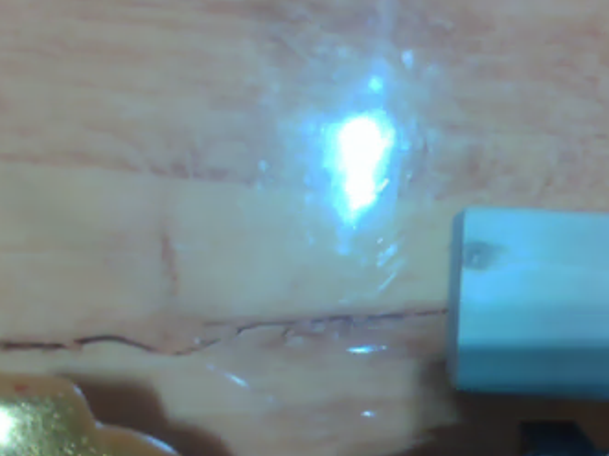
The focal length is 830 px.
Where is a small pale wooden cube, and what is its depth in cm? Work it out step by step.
Location: (551, 267)
Opposite edges: (547, 393), (556, 211)
Apparent size = sqrt((556 - 547)^2 + (393 - 211)^2) = 182 px
Physical size ≈ 4.9 cm
Depth = focal length * physical size / apparent size = 830 * 4.9 / 182 = 22.3 cm
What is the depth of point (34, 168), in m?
0.261
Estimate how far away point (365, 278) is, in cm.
26.2
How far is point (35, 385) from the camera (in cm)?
19.5
